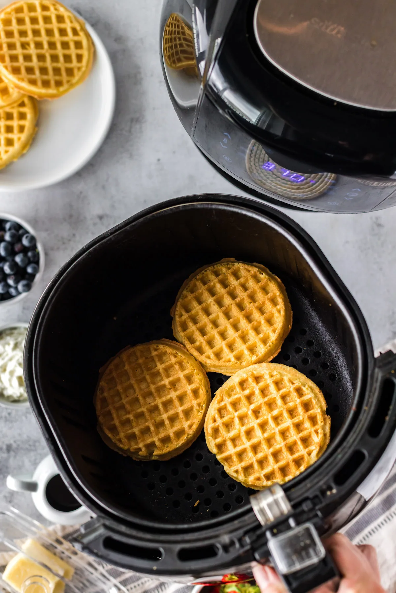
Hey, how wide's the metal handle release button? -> about 1.0in
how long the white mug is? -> about 3.2in
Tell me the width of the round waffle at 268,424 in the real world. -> about 4.1in
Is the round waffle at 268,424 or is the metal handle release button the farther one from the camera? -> the round waffle
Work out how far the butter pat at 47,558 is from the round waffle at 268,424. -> about 10.0in
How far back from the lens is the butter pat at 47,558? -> about 29.1in
